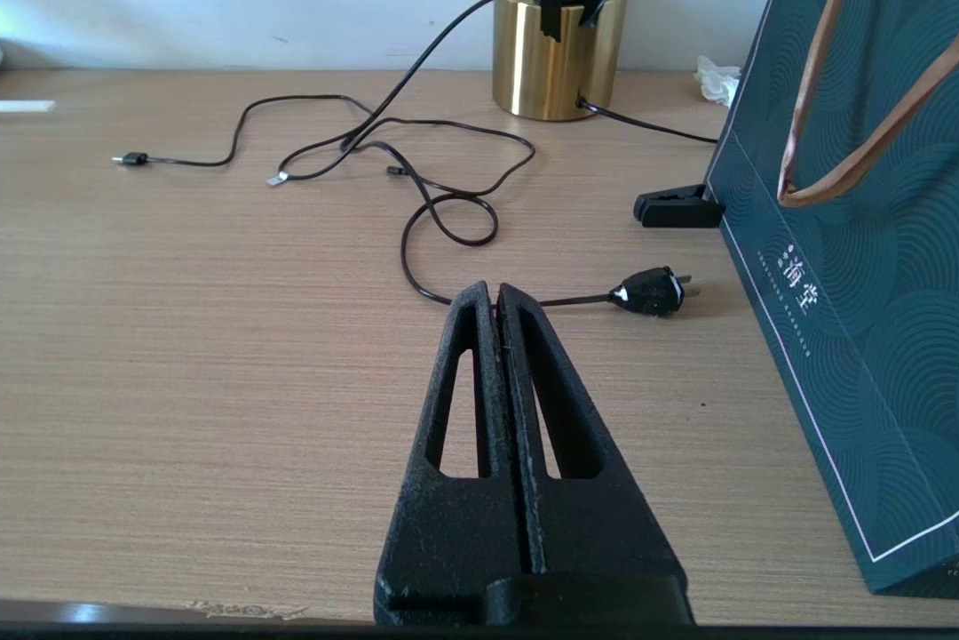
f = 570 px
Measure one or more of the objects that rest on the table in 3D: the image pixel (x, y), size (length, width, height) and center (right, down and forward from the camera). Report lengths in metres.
- black power plug: [656, 291]; [0.052, 0.022, 0.026]; [0.104, -0.014, 0.358] m

